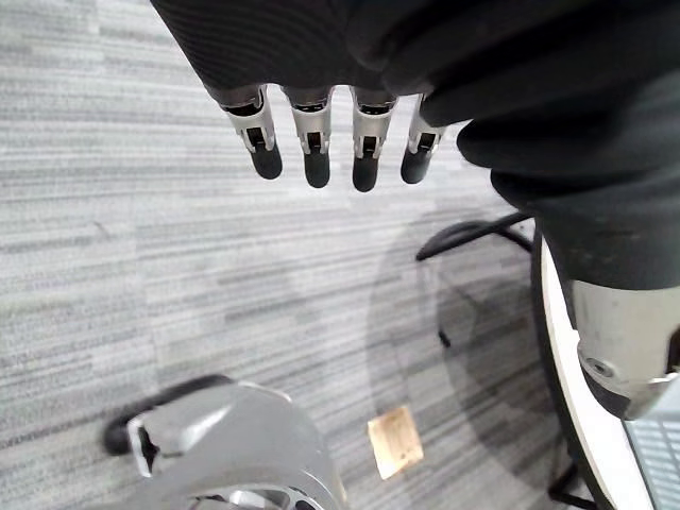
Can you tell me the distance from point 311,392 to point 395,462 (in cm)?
21.4

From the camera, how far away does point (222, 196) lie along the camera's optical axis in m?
0.593

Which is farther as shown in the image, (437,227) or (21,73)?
(437,227)

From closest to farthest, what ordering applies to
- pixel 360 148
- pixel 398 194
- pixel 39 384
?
pixel 360 148 → pixel 39 384 → pixel 398 194

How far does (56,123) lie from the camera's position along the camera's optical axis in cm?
50.9

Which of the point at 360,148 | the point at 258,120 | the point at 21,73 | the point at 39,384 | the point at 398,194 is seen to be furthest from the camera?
the point at 398,194

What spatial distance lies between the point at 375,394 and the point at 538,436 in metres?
0.456

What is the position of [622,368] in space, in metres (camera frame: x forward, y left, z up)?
(0.097, -0.082, -0.031)

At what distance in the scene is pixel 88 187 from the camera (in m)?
0.510

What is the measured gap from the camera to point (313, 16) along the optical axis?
0.062 m

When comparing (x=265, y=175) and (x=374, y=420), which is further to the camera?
(x=374, y=420)

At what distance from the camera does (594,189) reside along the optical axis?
64mm

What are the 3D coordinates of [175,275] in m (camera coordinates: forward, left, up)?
(0.530, 0.285, -0.018)

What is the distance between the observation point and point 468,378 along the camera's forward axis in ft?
2.387

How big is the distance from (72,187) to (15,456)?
37.8 cm

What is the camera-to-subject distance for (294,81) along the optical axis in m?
0.082

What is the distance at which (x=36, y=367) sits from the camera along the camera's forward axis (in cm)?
43.2

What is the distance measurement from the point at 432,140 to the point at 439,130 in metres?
0.012

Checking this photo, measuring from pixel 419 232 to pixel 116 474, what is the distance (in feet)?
2.295

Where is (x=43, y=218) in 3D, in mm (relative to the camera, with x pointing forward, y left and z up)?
(478, 456, 69)

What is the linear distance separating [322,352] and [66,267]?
420 mm

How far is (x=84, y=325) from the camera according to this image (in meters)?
0.467

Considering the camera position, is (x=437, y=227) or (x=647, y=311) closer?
(x=647, y=311)
